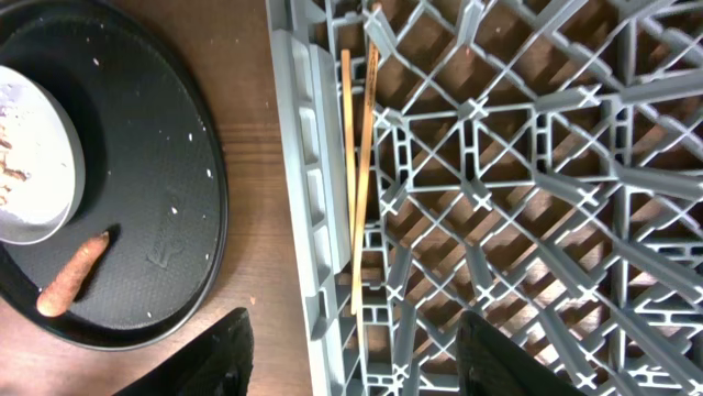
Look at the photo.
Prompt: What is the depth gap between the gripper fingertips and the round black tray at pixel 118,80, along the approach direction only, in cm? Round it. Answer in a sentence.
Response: The along-axis distance from the fingertips to the round black tray at pixel 118,80 works out to 29 cm.

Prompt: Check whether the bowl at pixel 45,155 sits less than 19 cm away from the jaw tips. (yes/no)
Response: No.

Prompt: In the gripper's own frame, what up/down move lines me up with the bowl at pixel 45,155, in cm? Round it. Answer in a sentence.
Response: The TCP, moving up or down in the gripper frame to center on the bowl at pixel 45,155, needs to go 5 cm down.

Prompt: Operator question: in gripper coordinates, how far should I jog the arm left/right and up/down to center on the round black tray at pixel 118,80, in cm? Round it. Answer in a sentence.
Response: In the gripper's frame, pointing the fingers straight at the round black tray at pixel 118,80 calls for a shift of 23 cm left and 3 cm up.

